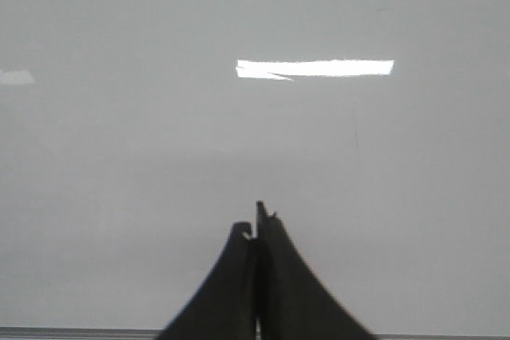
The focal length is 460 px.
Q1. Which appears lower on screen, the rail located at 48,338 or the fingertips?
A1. the rail located at 48,338

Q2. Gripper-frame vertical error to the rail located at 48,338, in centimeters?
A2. down by 21

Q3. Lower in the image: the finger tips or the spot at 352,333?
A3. the spot at 352,333

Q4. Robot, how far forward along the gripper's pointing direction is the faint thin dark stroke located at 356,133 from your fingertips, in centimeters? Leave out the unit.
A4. 23

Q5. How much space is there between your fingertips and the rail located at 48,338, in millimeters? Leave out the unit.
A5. 322

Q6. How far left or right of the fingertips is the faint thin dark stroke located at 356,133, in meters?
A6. right by 0.08

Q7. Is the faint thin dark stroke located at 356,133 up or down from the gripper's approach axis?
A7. down

